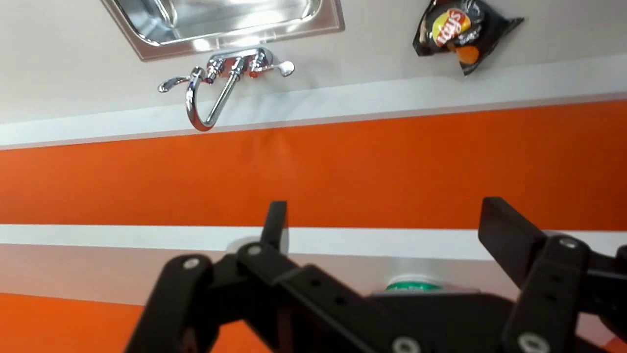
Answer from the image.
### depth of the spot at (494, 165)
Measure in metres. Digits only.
0.597

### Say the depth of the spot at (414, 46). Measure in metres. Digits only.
0.682

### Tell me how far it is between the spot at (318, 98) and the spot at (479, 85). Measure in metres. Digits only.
0.322

